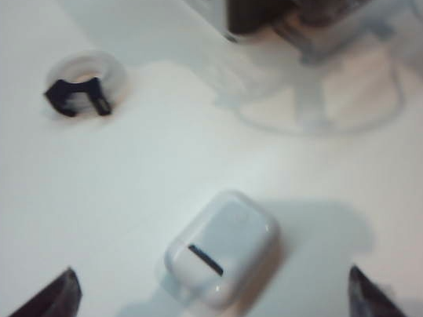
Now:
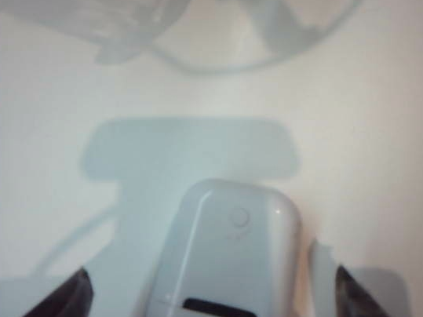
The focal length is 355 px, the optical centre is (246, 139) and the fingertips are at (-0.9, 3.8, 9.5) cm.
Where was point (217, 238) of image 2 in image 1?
[224, 222]
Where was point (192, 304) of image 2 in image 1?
[194, 248]
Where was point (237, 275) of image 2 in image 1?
[224, 245]
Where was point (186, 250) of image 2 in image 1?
[205, 221]
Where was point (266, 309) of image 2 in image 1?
[230, 270]
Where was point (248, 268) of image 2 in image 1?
[232, 245]
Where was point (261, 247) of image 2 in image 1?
[245, 238]
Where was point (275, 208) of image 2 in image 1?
[265, 222]
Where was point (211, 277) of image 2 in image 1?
[210, 240]
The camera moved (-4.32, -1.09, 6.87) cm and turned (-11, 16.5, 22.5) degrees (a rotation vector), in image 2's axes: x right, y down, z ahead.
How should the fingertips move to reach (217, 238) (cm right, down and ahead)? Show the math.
Same point in image 1: (224, 222)
Lens distortion: small
With the camera's turn undone = (224, 222) rotated by (11, -16.5, -22.5) degrees = (143, 178)
Parallax in x = 143 - 217 = -74 px
Pixels from centre = 143 - 246 = -103 px
Depth = (focal length * move right - pixels from centre * move ahead) / parallax = (355 * (-4.32) - (-103) * 6.87) / (-74) = (-1533.6 - (-707.61)) / (-74) = -825.99 / (-74) = 11.2 cm
Right of the camera = (x - centre x) * depth / focal length = (217 - 246) * 11.2 / 355 = -0.9 cm
Down from the camera = (y - centre y) * depth / focal length = (238 - 139) * 11.2 / 355 = 3.1 cm
From the fingertips = (right, down, depth) - fingertips = (-0.9, 3.1, 11.2) - (-0.9, 3.8, 9.5) = (0.0, -0.7, 1.7) cm
Would the fingertips close on that exact spot? no
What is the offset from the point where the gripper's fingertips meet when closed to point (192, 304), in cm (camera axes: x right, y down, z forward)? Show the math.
Same point in image 1: (194, 248)
Lens distortion: small
With the camera's turn undone = (194, 248) rotated by (11, -16.5, -22.5) degrees = (125, 215)
Parallax in y = 215 - 304 = -89 px
Pixels from centre = 215 - 139 = 76 px
Depth = (focal length * move down - pixels from centre * move ahead) / parallax = (355 * (-1.09) - 76 * 6.87) / (-89) = (-386.95 - 522.12) / (-89) = -909.07 / (-89) = 10.2 cm
Right of the camera = (x - centre x) * depth / focal length = (192 - 246) * 10.2 / 355 = -1.6 cm
Down from the camera = (y - centre y) * depth / focal length = (304 - 139) * 10.2 / 355 = 4.7 cm
From the fingertips = (right, down, depth) - fingertips = (-1.6, 4.7, 10.2) - (-0.9, 3.8, 9.5) = (-0.7, 0.9, 0.7) cm
Would the fingertips close on that exact spot? maybe
